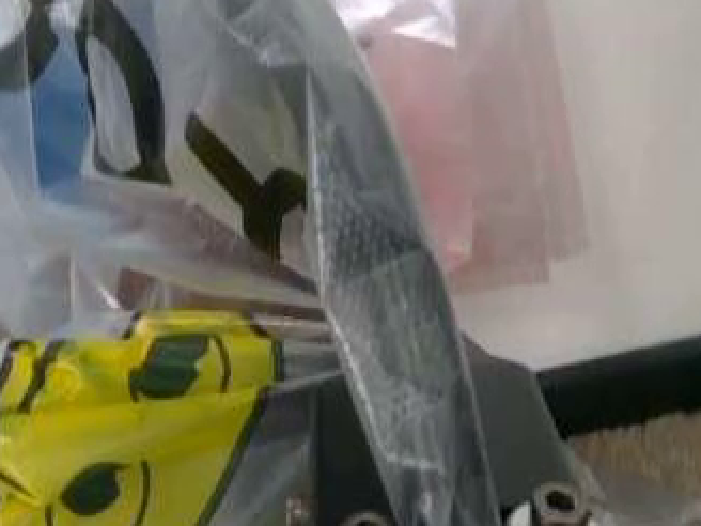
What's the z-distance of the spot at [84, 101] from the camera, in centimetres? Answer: Estimated at 10.9 cm.
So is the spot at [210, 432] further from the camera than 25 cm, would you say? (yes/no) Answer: no
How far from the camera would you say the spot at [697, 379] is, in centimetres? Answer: It's roughly 45.1 cm from the lens.
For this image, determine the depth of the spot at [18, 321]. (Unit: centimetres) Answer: The spot at [18, 321] sits about 13.8 cm away.
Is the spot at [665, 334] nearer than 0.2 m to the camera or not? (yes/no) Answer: no
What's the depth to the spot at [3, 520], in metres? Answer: About 0.124 m from the camera.
